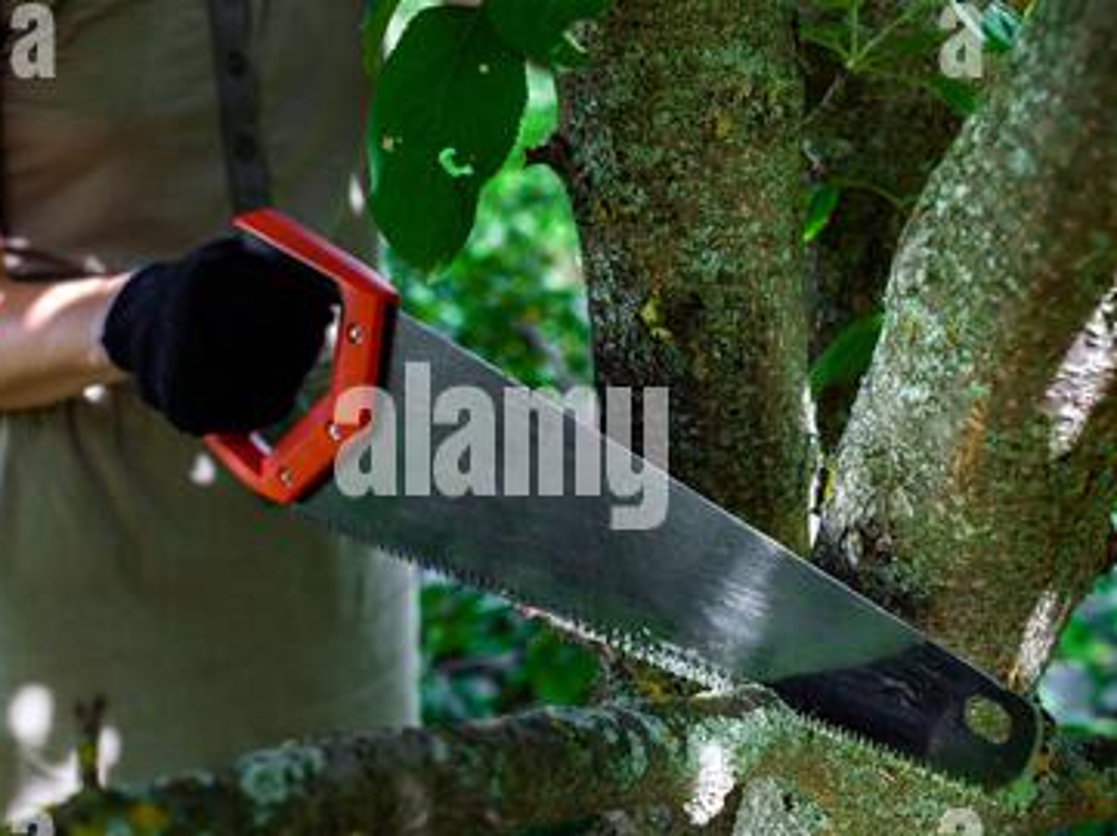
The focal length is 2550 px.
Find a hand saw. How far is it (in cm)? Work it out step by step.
Pixel: (598, 565)
Endpoints: (239, 224), (1025, 763)
Apparent size = sqrt((1025 - 239)^2 + (763 - 224)^2) = 953 px
Physical size ≈ 45.2 cm
Depth = focal length * physical size / apparent size = 2550 * 45.2 / 953 = 120.9 cm
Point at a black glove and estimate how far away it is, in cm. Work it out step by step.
Pixel: (221, 335)
Endpoints: (109, 357), (332, 311)
Apparent size = sqrt((332 - 109)^2 + (357 - 311)^2) = 228 px
Physical size ≈ 11.2 cm
Depth = focal length * physical size / apparent size = 2550 * 11.2 / 228 = 125.3 cm
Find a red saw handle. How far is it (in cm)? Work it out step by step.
Pixel: (348, 366)
Endpoints: (289, 503), (338, 249)
Apparent size = sqrt((338 - 289)^2 + (503 - 249)^2) = 259 px
Physical size ≈ 12.7 cm
Depth = focal length * physical size / apparent size = 2550 * 12.7 / 259 = 125.0 cm
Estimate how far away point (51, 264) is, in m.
1.59
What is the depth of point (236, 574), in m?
1.67
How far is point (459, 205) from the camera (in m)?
1.20
